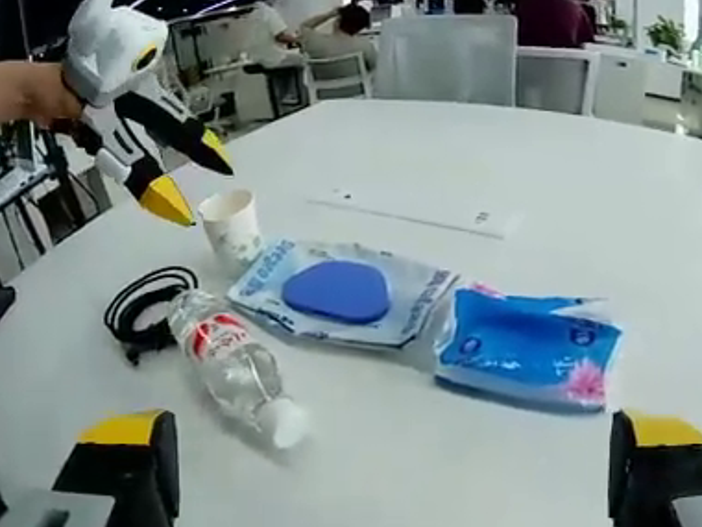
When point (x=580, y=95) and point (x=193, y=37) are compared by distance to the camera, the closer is point (x=580, y=95).
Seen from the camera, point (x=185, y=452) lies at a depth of 27.4 cm.
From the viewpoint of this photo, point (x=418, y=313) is 33.5 cm away.
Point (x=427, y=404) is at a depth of 28.7 cm.
